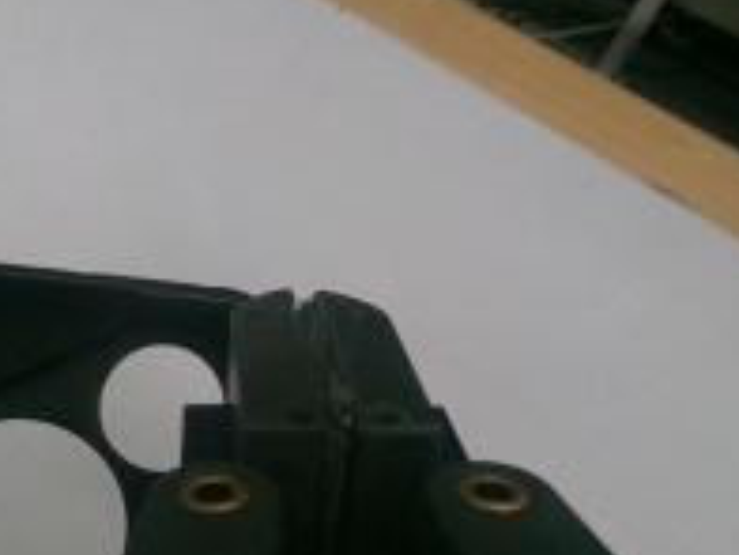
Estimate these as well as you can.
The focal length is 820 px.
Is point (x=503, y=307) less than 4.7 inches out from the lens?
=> nope
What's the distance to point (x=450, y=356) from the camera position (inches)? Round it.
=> 10 inches
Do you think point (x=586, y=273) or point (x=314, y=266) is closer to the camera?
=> point (x=314, y=266)
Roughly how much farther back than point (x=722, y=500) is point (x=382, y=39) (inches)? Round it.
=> 4 inches
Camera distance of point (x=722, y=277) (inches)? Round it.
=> 12 inches
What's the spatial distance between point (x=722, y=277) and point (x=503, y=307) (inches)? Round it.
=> 4 inches
